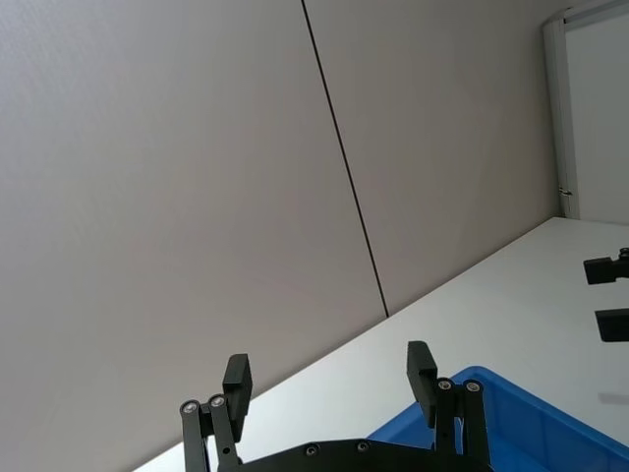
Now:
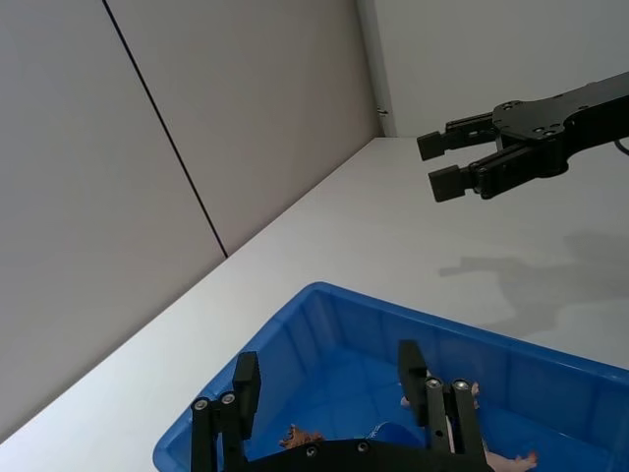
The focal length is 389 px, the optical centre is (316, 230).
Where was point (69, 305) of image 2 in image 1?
[263, 333]
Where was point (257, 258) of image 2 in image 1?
[417, 323]
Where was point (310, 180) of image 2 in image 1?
[477, 253]
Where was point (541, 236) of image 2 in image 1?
out of view
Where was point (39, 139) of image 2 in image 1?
[269, 204]
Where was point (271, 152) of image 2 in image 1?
[443, 225]
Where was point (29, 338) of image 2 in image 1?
[234, 352]
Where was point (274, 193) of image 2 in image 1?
[440, 262]
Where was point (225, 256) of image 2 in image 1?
[386, 315]
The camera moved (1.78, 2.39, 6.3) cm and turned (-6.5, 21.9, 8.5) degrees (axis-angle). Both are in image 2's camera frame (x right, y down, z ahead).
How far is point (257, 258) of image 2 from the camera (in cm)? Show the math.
In image 1: (417, 323)
Lens distortion: small
Without the rotation = (417, 323) rotated by (6.5, -21.9, -8.5) degrees = (275, 271)
Parallax in x = 275 - 257 = 18 px
Pixels from centre = 275 - 316 = -41 px
Depth = (focal length · move right - pixels from centre · move ahead) / parallax = (389 · 1.78 - (-41) · 6.3) / 18 = (692.42 - (-258.3)) / 18 = 950.72 / 18 = 52.8 cm
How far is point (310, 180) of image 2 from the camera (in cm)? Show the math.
In image 1: (477, 253)
Lens distortion: small
Without the rotation = (477, 253) rotated by (6.5, -21.9, -8.5) degrees = (319, 197)
Parallax in y = 197 - 180 = 17 px
Pixels from centre = 197 - 230 = -33 px
Depth = (focal length · move down - pixels from centre · move ahead) / parallax = (389 · 2.39 - (-33) · 6.3) / 17 = (929.71 - (-207.9)) / 17 = 1137.61 / 17 = 66.9 cm
